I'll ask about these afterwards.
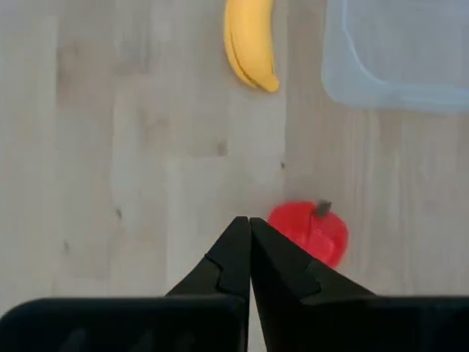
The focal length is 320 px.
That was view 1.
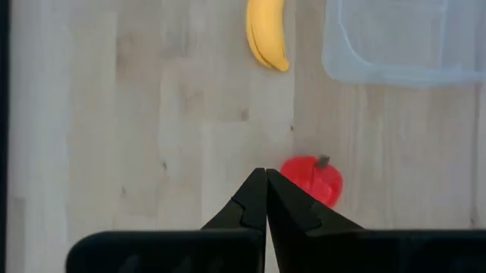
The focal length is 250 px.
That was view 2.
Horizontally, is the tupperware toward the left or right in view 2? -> Right.
